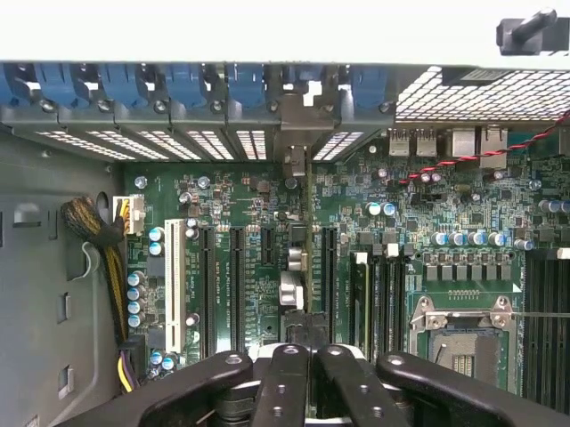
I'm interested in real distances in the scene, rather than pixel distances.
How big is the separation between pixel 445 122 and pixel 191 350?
0.710ft

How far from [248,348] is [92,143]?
0.520ft

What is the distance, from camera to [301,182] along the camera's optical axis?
237mm

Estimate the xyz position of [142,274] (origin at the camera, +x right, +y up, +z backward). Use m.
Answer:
(-0.095, -0.038, -0.233)

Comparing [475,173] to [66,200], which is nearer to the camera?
[66,200]

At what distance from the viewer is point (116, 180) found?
23.1cm

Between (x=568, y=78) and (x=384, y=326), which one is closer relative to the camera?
(x=568, y=78)

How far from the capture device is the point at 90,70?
119mm

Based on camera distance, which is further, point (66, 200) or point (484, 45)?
point (66, 200)

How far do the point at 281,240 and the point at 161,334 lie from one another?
102 millimetres

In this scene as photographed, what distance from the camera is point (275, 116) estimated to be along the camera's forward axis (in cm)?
12.8

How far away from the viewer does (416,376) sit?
0.305ft

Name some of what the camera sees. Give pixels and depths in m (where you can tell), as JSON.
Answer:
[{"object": "CPU socket", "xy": [458, 329], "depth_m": 0.241}, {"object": "gpu", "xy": [298, 266]}]

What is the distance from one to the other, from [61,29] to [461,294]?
0.844 ft

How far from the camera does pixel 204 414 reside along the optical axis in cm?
9.3

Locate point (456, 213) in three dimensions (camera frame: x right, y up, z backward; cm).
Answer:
(11.9, 0.3, -24.1)

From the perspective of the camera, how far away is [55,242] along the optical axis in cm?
17.0

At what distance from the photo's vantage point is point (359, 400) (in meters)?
0.08
